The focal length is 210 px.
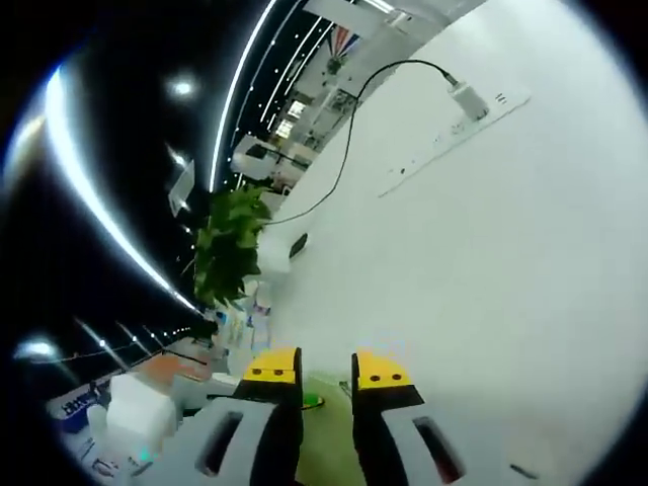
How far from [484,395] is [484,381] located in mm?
12

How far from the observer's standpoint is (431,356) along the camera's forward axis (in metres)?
0.17

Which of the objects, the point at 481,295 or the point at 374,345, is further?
the point at 374,345

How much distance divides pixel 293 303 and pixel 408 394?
0.48m

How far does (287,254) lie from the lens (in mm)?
689

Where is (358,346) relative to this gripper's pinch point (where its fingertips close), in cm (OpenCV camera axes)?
(1.8, 7.0, 13.1)

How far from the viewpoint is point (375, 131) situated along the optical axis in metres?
0.49

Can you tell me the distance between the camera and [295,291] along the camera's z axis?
547 millimetres

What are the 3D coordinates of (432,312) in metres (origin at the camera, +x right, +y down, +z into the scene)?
(0.093, 0.060, 0.187)

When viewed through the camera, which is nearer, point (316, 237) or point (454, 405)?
point (454, 405)

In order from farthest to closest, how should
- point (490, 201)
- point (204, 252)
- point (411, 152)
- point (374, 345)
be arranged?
1. point (204, 252)
2. point (411, 152)
3. point (374, 345)
4. point (490, 201)

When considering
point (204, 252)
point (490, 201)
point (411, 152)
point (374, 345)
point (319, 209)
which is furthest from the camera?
point (319, 209)

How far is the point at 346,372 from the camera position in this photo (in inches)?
10.06

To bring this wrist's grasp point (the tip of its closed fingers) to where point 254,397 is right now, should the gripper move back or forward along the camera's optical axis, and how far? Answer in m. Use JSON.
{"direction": "back", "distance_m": 0.068}

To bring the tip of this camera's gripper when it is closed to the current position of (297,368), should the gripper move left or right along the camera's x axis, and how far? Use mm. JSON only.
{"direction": "left", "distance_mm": 29}

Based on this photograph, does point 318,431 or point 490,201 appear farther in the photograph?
point 490,201

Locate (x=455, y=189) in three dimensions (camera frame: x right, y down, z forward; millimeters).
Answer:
(137, -70, 214)

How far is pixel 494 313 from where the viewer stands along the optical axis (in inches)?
5.16

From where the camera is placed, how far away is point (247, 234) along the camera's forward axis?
48.6cm

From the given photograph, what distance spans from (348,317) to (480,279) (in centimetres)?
19.6

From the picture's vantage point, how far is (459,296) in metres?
0.17

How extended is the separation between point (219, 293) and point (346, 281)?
366mm

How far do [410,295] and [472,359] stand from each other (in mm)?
103

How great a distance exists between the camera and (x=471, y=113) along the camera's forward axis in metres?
0.20

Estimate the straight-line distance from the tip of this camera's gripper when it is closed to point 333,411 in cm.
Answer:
8.2

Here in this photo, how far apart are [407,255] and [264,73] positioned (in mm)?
5414

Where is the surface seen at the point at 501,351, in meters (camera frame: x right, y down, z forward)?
(0.124, 0.076, 0.112)
